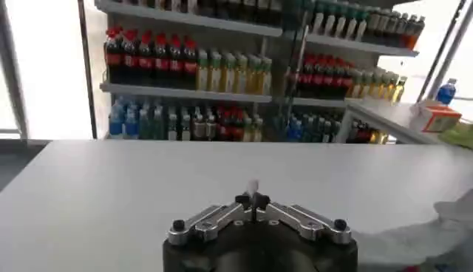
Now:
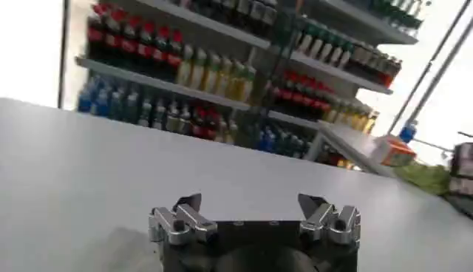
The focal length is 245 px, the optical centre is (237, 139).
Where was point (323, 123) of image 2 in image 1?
[349, 100]
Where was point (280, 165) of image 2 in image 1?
[325, 154]
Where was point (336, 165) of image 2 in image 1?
[368, 141]
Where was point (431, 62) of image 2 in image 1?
[459, 11]
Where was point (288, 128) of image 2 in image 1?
[314, 112]
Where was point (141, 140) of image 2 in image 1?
[190, 156]
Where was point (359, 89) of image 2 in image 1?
[380, 57]
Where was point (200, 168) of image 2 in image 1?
[253, 172]
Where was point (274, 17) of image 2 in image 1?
[282, 2]
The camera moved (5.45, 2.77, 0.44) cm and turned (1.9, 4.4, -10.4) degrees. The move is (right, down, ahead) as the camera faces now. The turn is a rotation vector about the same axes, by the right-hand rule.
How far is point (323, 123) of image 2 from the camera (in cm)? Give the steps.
In image 1: (349, 100)
Lens distortion: small
With the camera's turn undone = (349, 100) rotated by (-1.9, -4.4, 10.4) degrees = (331, 128)
Parallax in x = 331 - 323 = 8 px, too small to triangulate
Estimated depth ≈ 137.5 cm
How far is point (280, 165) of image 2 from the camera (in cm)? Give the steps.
In image 1: (325, 154)
Lens distortion: small
With the camera's turn undone = (325, 154) rotated by (-1.9, -4.4, 10.4) degrees = (300, 175)
Parallax in x = 300 - 280 = 20 px
Pixels from centre = 300 - 237 = 63 px
Depth = (focal length * move right - pixels from centre * move ahead) / parallax = (245 * 5.45 - 63 * 0.44) / 20 = (1335.25 - 27.72) / 20 = 1307.53 / 20 = 65.4 cm
